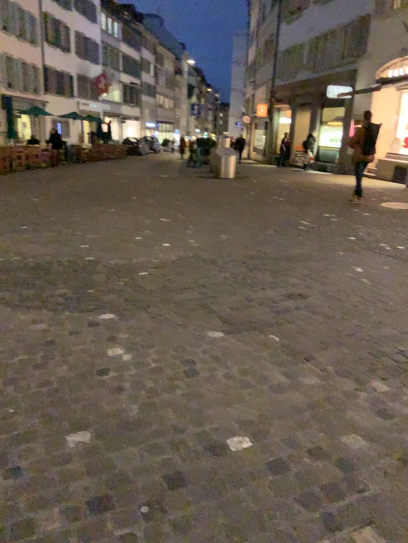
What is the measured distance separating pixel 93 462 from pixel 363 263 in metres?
3.55

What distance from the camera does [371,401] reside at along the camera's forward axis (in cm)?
224

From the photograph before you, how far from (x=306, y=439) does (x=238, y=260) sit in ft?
8.97

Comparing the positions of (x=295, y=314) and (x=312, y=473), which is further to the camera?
(x=295, y=314)

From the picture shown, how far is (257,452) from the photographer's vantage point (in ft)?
6.14

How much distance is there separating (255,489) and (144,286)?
2350mm

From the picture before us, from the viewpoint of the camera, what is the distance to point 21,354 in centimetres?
268

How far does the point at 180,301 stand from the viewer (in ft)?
11.5

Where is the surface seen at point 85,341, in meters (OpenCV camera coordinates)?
(-0.74, 0.48, 2.82)

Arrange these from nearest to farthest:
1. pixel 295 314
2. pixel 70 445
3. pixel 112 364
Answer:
pixel 70 445, pixel 112 364, pixel 295 314

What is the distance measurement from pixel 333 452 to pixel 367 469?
0.47ft

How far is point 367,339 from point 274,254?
2.02 metres

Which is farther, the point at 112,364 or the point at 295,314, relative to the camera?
the point at 295,314

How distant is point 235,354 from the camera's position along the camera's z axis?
2684 millimetres

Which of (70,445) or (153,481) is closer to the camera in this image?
(153,481)

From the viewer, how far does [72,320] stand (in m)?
3.14

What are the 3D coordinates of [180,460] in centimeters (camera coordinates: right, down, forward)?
(-9, 79, 182)

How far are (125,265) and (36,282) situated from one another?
2.80 ft

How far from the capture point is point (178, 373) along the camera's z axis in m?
2.47

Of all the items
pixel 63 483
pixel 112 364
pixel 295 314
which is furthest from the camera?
pixel 295 314

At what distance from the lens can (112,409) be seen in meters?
2.14

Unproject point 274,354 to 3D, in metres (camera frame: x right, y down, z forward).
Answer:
(0.42, 0.53, 2.69)

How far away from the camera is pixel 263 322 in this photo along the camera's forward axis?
10.2 ft
